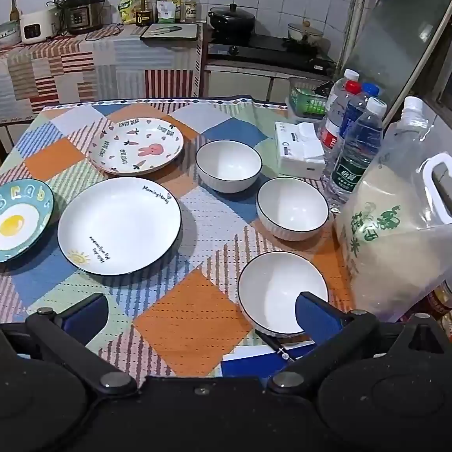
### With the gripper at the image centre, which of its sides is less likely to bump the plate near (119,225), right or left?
right

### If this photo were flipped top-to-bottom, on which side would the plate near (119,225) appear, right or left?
left

